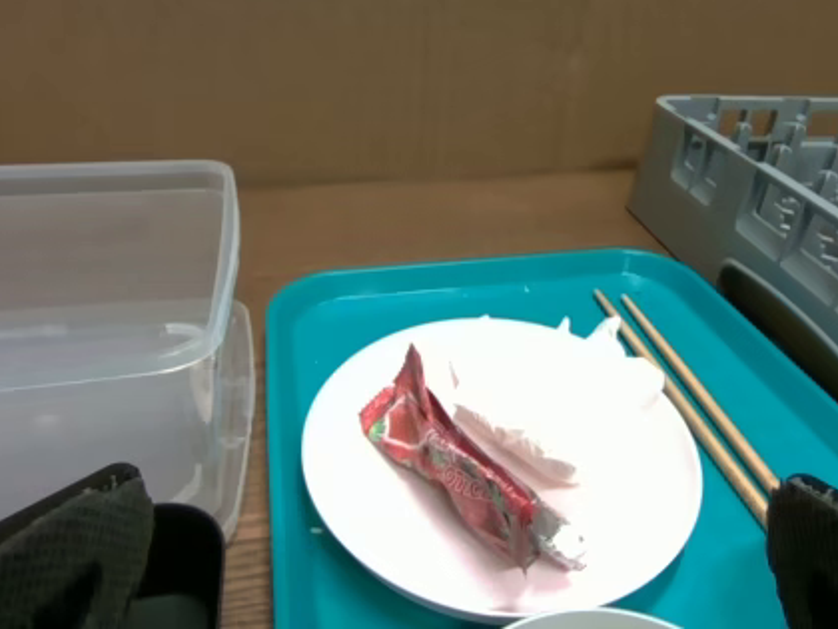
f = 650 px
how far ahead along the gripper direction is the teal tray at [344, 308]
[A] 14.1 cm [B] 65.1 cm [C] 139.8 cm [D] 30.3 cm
[D] 30.3 cm

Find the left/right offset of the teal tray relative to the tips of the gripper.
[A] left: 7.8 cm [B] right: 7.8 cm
[A] left: 7.8 cm

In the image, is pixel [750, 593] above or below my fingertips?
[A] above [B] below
[B] below

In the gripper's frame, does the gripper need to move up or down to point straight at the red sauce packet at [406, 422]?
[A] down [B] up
[A] down

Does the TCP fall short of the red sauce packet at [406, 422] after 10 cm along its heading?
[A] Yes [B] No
[A] Yes

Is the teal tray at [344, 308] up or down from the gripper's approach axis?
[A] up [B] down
[B] down

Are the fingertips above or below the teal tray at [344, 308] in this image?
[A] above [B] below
[B] below

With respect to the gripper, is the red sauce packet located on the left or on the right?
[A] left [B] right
[A] left

